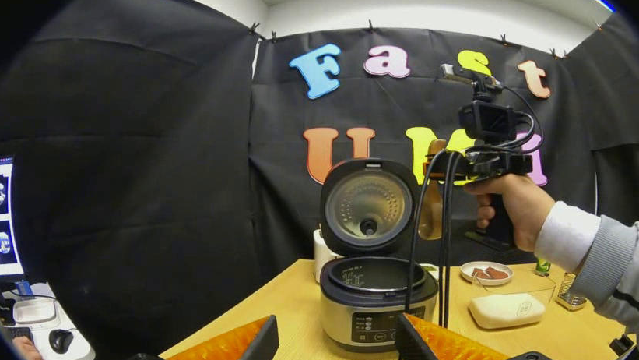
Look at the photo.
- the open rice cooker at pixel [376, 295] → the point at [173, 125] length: 92 centimetres
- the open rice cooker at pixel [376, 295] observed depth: 34 centimetres
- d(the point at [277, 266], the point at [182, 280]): 45 centimetres
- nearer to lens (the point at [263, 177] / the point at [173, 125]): the point at [173, 125]
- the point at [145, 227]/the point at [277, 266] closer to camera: the point at [145, 227]
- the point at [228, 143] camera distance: 102 centimetres
